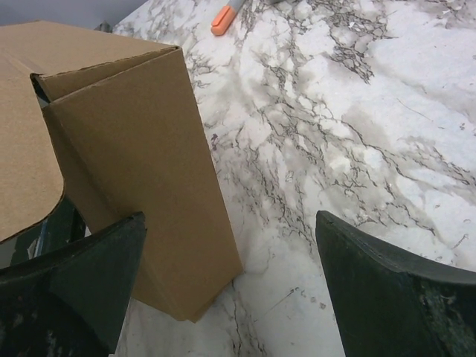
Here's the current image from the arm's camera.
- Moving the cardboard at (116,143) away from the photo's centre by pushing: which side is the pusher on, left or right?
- right
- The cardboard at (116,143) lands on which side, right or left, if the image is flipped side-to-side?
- right
